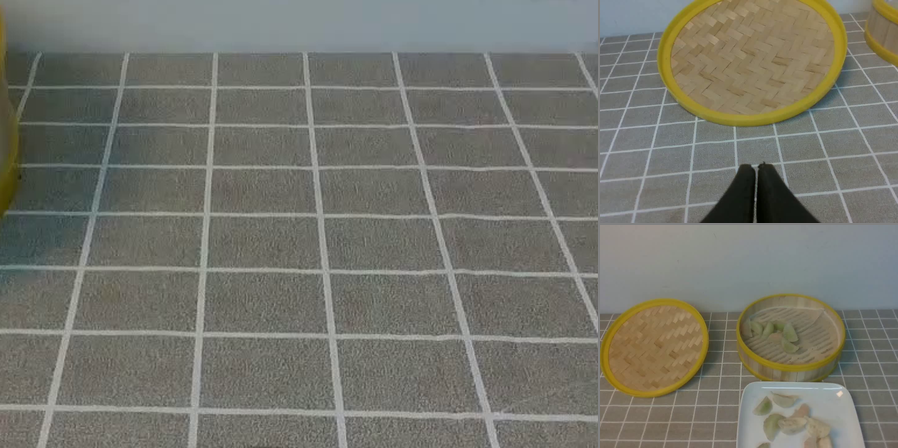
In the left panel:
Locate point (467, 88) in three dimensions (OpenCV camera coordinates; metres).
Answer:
(0.085, -0.069, 0.553)

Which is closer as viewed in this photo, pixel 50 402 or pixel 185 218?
pixel 50 402

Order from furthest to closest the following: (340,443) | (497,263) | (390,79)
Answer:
1. (390,79)
2. (497,263)
3. (340,443)

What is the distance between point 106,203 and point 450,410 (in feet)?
0.56

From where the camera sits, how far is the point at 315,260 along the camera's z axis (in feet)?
1.37

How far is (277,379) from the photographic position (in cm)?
35.8

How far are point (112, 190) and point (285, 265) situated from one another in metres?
0.09

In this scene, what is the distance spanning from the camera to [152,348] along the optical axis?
365mm

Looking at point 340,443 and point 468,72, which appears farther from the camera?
point 468,72

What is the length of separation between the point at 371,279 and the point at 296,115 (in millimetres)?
133

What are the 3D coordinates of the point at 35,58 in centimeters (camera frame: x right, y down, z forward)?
(-14.0, -8.9, 55.5)

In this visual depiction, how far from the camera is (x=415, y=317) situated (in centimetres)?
39.3

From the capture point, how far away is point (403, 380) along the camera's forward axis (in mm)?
363

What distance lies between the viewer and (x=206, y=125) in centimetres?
50.5

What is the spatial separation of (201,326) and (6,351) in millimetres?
70

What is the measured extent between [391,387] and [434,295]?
5.7cm

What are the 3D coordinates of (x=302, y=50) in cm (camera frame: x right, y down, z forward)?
(0.2, -9.4, 57.9)

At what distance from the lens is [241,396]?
1.146 ft

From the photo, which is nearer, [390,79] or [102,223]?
[102,223]

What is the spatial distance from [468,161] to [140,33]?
19.2cm

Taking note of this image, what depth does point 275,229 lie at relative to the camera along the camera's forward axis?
434 millimetres

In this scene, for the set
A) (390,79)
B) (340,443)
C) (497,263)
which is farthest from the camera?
(390,79)

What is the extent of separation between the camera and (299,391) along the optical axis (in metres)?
0.35
